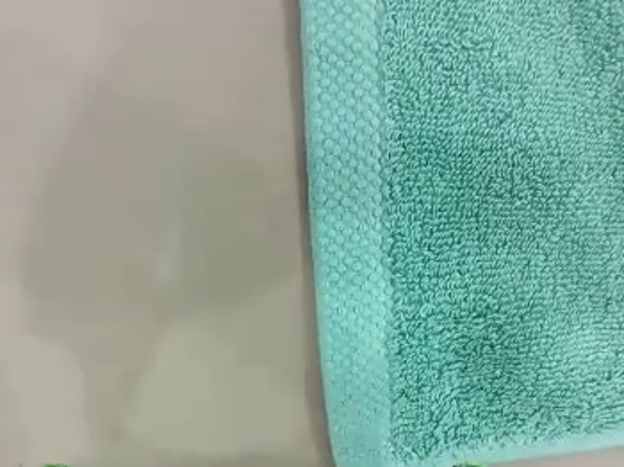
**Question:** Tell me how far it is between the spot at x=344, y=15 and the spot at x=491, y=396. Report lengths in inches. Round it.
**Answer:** Roughly 4in.

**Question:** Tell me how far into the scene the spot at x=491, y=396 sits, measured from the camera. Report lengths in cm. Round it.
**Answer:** The camera is 16cm from the spot at x=491, y=396.

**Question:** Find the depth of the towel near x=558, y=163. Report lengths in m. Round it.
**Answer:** The towel near x=558, y=163 sits about 0.15m away.

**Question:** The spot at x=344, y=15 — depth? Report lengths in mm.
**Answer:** It's roughly 137mm from the lens.

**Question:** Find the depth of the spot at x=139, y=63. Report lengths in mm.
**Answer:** The spot at x=139, y=63 sits about 133mm away.

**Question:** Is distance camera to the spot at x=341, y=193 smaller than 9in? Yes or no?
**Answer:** yes

